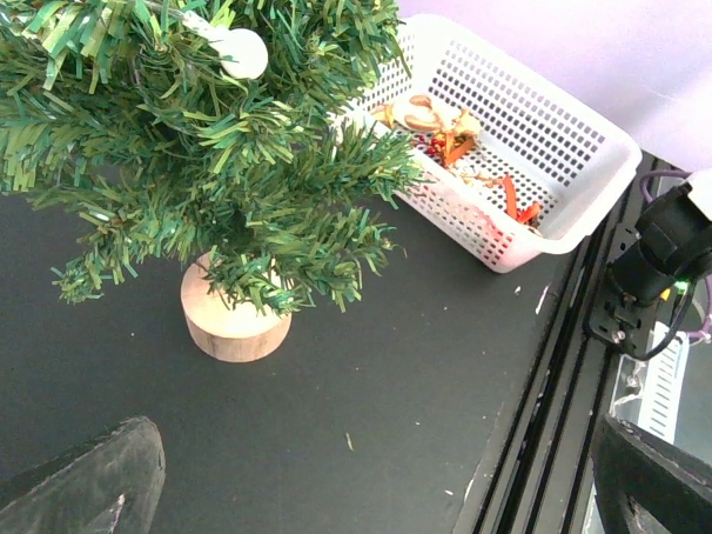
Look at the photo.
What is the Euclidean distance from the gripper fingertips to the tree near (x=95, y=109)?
About 19.1 centimetres straight-line.
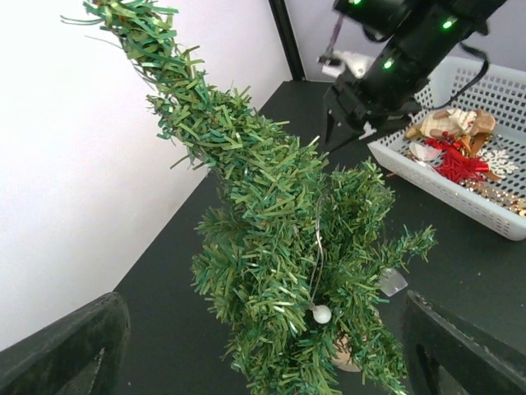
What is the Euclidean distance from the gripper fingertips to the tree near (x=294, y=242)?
About 13.6 centimetres straight-line.
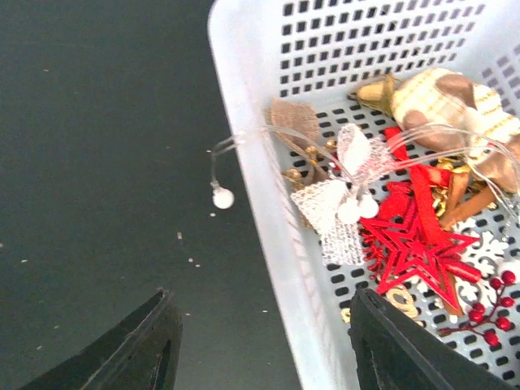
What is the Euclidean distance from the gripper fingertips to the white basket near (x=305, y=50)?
About 19.9 centimetres straight-line.
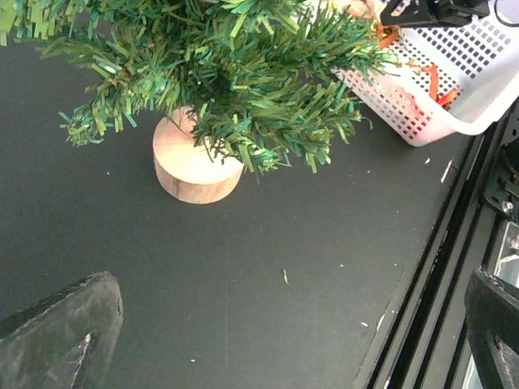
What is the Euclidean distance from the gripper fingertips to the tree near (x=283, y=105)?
About 13.1 centimetres straight-line.
